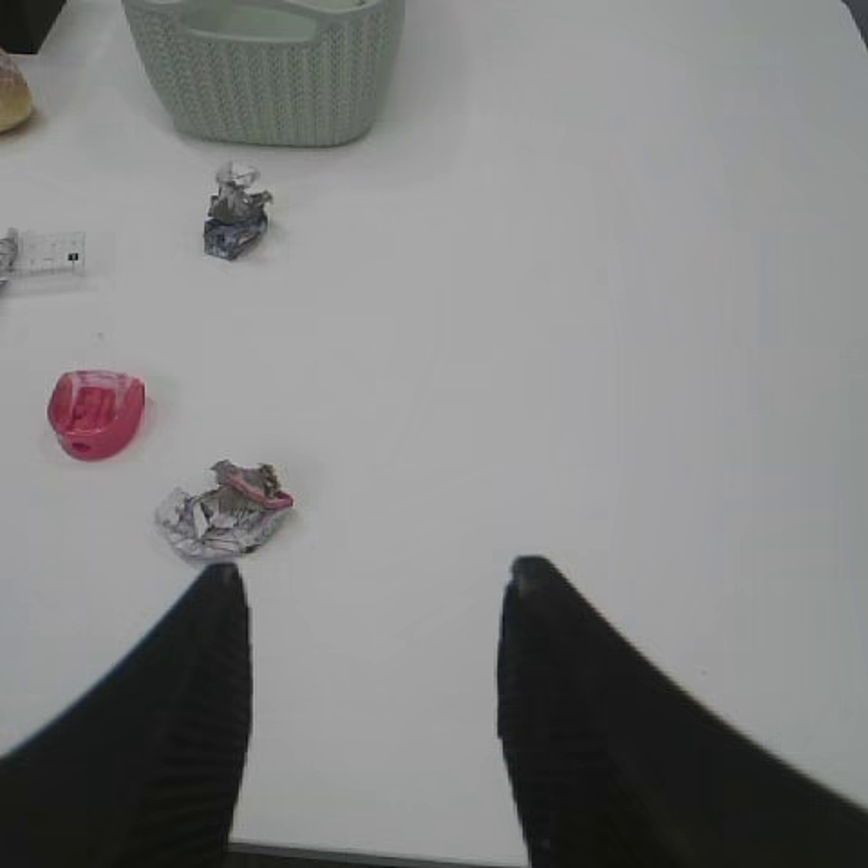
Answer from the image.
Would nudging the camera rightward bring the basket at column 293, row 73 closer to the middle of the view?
no
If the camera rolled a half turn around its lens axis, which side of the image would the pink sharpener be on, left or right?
right
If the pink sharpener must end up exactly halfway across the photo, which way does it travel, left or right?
right
